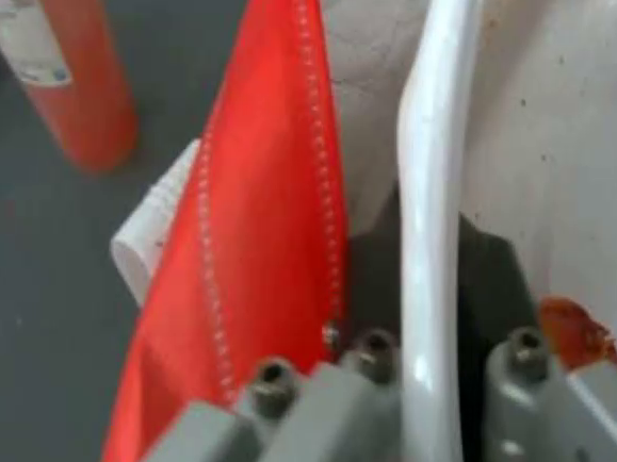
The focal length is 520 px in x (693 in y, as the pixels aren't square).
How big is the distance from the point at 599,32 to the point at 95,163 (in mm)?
355

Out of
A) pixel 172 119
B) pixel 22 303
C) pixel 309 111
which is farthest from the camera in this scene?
pixel 172 119

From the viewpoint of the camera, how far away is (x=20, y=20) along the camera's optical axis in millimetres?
324

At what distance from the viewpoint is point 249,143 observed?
5.13 inches

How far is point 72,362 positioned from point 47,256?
0.243 feet

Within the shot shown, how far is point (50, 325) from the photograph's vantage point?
36.8 centimetres

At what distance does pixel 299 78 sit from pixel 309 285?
38 mm

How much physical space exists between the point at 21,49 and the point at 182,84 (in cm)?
14.3

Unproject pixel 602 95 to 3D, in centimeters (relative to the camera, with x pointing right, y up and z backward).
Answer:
(10.0, 3.5, -16.5)

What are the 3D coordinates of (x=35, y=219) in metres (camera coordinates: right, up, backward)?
(-0.201, 0.006, -0.412)

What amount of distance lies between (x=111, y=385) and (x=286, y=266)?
0.253m

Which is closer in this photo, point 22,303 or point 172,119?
point 22,303

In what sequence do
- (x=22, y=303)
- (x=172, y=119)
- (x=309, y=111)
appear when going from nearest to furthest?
(x=309, y=111) → (x=22, y=303) → (x=172, y=119)

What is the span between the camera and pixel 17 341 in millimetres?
366

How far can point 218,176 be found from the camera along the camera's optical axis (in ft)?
0.437

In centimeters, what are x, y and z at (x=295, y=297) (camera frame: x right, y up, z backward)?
(-0.3, -1.2, -12.6)

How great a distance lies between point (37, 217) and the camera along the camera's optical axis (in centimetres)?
41.3

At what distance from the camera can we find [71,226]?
1.326ft

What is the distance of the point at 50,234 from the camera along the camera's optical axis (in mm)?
404

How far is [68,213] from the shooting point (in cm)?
41.0

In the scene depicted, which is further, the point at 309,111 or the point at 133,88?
the point at 133,88
